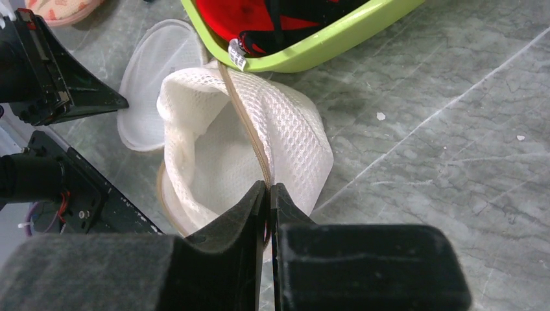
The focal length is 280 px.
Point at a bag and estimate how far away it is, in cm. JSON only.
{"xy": [222, 137], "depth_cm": 24.9}
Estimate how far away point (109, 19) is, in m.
0.405
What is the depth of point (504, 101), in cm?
20.6
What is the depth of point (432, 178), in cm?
22.1
